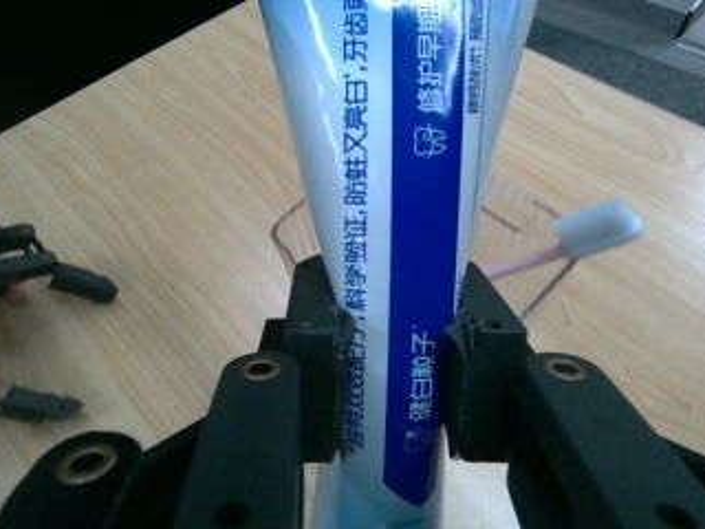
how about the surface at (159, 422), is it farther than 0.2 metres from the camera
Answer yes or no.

yes

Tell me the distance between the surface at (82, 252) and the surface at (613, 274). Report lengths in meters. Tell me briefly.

About 0.379 metres, straight-line.

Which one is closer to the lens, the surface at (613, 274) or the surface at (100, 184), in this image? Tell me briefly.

Should be the surface at (613, 274).

